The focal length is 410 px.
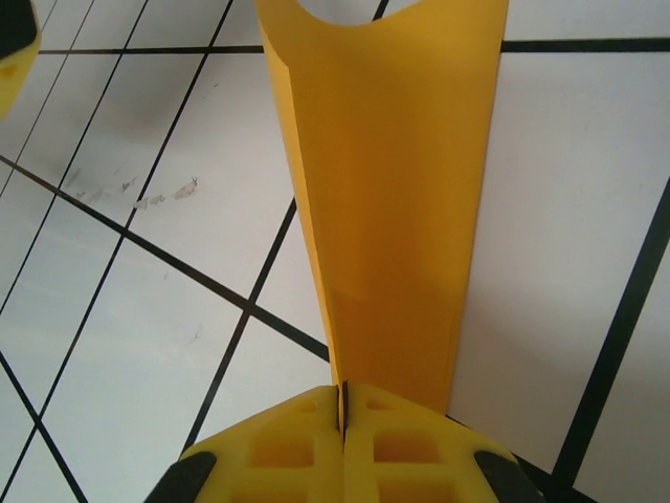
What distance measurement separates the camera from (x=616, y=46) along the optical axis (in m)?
0.099

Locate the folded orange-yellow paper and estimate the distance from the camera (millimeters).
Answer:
(387, 210), 119 millimeters

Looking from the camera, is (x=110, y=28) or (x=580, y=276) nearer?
(x=580, y=276)

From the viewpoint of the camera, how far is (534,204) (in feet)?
0.328

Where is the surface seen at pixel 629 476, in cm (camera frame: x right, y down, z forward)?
(5.6, 4.1, 7.7)

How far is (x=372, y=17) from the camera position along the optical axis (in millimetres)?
148

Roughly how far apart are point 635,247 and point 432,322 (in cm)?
4.7

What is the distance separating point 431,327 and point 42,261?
0.246 metres

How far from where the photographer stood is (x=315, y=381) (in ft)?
0.393

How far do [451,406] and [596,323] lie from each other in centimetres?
3.7

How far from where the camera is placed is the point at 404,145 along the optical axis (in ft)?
0.399

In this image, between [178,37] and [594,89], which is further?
[178,37]

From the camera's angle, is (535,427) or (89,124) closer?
(535,427)

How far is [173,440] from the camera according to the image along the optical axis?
0.476 ft

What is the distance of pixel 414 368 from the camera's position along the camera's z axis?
0.104 meters

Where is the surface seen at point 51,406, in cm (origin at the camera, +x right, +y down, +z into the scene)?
(-13.5, 7.2, 19.6)

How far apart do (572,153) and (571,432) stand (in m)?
0.063

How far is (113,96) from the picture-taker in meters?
0.255
